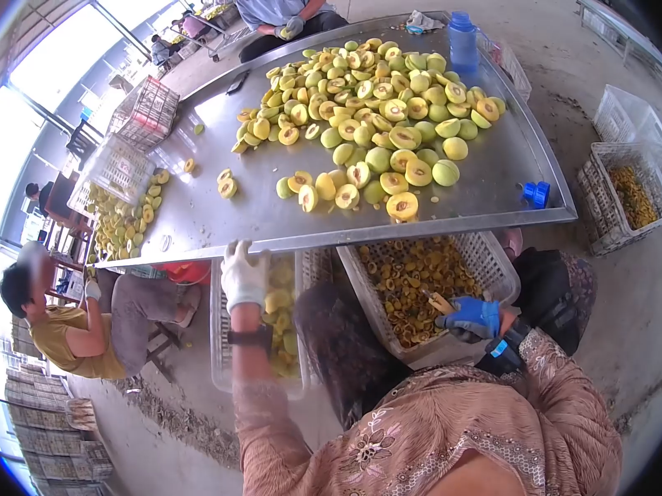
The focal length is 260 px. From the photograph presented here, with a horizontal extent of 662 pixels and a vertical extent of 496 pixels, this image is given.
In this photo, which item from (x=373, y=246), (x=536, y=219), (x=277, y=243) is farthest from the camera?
(x=373, y=246)

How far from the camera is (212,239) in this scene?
2.255ft

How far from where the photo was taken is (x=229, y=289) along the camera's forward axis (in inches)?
15.82

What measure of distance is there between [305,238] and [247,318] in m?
0.204

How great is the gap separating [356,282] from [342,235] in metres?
0.154

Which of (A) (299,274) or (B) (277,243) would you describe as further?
(A) (299,274)

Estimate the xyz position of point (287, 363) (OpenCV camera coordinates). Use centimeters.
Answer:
(-15.6, 41.7, 84.5)

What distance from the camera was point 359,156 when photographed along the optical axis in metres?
0.568

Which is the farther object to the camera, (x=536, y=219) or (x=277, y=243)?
(x=277, y=243)

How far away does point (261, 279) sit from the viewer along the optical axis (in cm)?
41.1

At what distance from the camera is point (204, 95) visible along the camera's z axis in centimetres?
111.5

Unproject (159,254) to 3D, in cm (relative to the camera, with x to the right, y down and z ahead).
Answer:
(-61.2, 2.4, 75.9)

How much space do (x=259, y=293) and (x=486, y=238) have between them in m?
0.516

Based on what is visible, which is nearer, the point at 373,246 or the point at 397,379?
the point at 397,379

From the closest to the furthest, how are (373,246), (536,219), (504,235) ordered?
(536,219) → (504,235) → (373,246)

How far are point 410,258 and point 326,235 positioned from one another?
1.473ft

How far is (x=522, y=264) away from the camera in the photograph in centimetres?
51.0

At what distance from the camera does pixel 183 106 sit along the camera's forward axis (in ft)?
3.834

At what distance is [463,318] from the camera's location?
38.6 centimetres

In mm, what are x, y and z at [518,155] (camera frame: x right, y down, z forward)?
(444, -217, 451)

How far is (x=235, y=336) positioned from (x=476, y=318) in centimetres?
39.6

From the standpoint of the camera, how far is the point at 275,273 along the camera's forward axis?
891 millimetres

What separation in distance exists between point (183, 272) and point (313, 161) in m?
0.747
